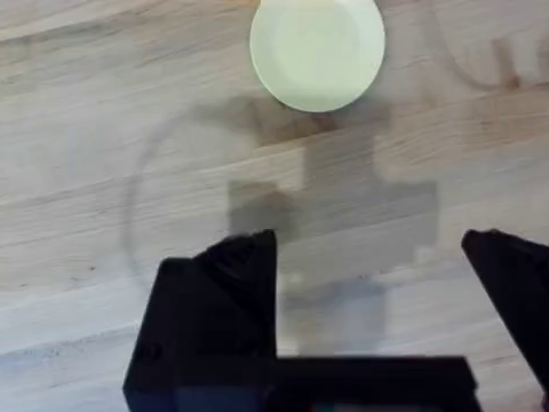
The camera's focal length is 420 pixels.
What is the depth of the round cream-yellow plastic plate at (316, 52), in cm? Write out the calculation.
True size ≈ 11.4 cm
Edges: (251, 56), (383, 56)
Apparent size = 383 − 251 = 132 px
Depth = focal length × true size / apparent size = 420 × 11.4 / 132 = 36.3 cm
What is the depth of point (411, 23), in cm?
36.0
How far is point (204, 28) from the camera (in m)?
0.36
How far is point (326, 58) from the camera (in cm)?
36.2
